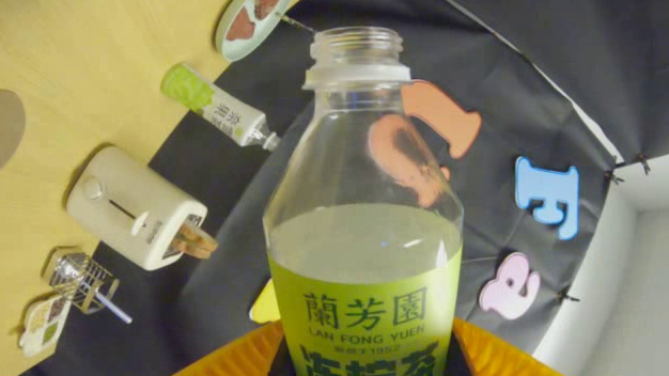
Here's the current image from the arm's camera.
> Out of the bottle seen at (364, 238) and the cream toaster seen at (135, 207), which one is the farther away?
The cream toaster
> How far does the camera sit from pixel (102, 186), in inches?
15.7 inches
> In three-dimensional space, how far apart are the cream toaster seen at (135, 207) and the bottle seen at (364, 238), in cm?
45.7 centimeters
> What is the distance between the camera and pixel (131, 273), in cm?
64.2 centimeters
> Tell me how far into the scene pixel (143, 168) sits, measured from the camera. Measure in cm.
46.0 centimeters
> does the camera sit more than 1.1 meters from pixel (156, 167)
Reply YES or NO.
NO
